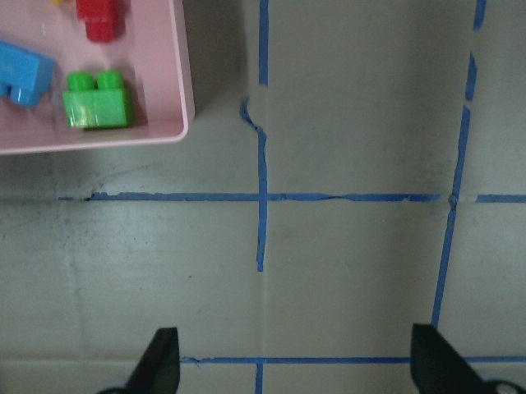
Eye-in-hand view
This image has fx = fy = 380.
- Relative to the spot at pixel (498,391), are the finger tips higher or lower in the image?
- higher
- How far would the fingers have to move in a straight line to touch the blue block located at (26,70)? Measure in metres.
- 0.398 metres
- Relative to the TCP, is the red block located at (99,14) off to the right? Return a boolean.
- false
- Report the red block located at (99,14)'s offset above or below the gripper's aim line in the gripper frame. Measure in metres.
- 0.221 metres up
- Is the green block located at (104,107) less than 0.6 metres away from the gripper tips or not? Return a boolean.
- true
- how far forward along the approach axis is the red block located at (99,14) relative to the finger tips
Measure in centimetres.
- 24.3 centimetres
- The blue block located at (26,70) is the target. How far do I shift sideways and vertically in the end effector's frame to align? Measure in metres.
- 0.260 metres left, then 0.168 metres up
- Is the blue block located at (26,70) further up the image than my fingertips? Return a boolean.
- true
